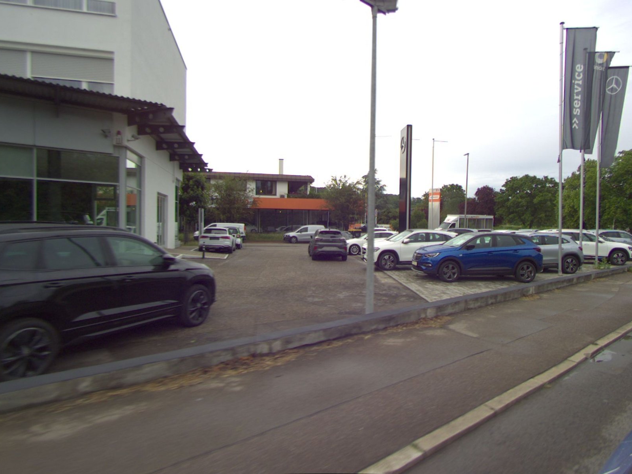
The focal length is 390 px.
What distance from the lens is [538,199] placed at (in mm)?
63993

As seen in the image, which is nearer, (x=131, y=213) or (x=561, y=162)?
(x=561, y=162)

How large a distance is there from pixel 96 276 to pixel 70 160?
12791 mm

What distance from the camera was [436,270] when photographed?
41.5 ft

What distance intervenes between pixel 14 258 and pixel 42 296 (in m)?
0.47

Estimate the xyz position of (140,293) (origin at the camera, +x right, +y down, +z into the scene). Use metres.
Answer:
(-2.44, 0.75, 5.57)

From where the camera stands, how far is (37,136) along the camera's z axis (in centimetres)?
1242

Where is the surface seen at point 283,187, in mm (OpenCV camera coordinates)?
(-3890, -5726, 46964)

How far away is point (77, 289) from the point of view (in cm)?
462

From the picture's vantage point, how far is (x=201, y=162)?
24.0 metres

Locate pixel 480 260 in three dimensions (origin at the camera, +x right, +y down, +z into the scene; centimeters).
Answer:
(541, 76, 1266)

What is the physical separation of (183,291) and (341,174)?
38.5m

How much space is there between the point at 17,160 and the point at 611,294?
16964 millimetres

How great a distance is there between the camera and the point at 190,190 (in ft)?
89.0

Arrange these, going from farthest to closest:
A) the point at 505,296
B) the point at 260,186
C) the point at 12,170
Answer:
the point at 260,186 → the point at 12,170 → the point at 505,296

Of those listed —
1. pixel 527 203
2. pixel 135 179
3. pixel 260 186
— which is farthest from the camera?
pixel 527 203

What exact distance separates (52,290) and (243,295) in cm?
515

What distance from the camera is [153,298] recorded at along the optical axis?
225 inches

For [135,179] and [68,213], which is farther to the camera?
[135,179]

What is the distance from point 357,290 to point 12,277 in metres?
7.91

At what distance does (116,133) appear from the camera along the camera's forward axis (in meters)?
13.5

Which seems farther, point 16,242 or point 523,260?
point 523,260

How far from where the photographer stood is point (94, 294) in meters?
4.84
